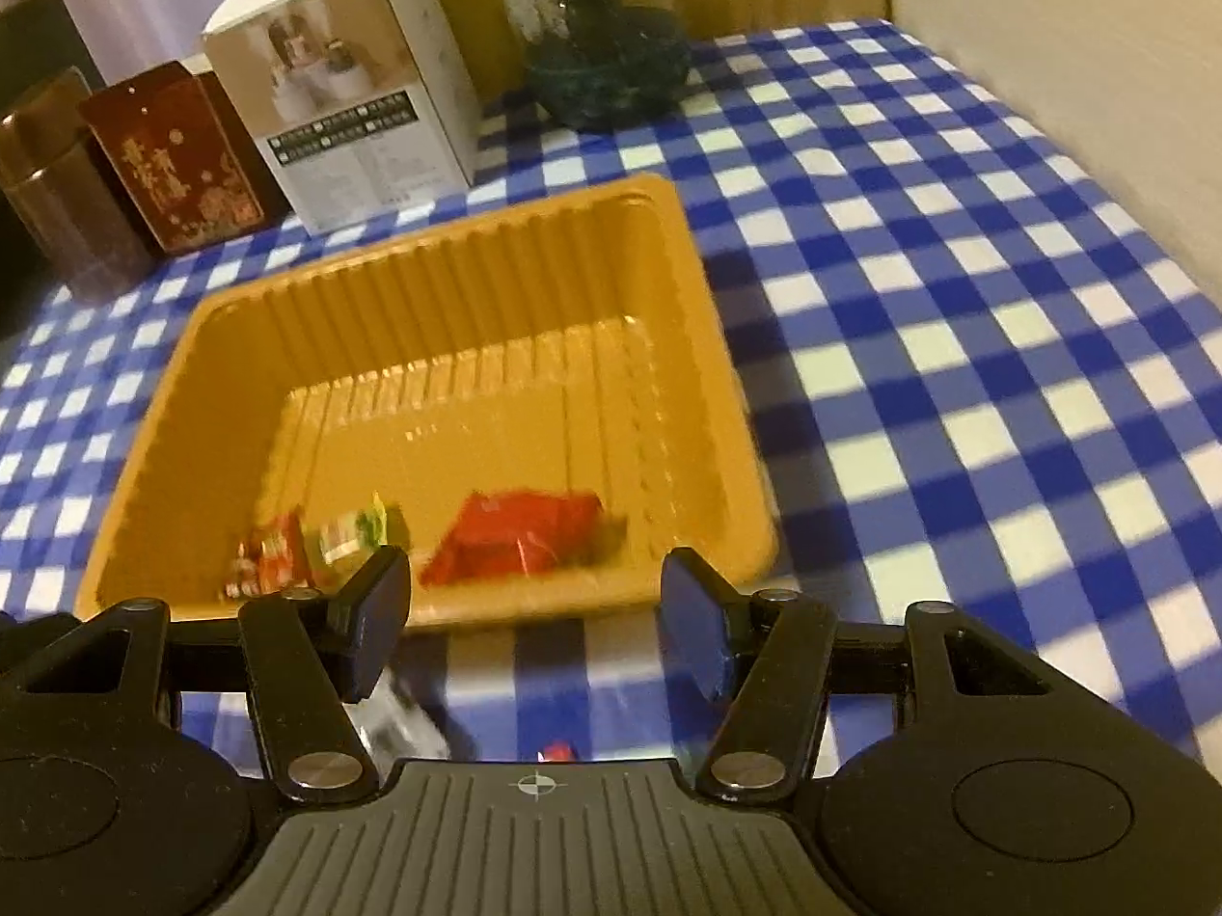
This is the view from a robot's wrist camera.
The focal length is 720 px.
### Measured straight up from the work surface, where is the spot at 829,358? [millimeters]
0

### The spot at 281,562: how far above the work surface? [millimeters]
21

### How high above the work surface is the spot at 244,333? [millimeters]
38

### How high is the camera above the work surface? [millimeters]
250

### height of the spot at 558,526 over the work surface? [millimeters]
28

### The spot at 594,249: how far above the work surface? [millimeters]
39

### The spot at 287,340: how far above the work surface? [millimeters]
27

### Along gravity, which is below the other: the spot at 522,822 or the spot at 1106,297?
spot at 1106,297

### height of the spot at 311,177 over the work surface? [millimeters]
43

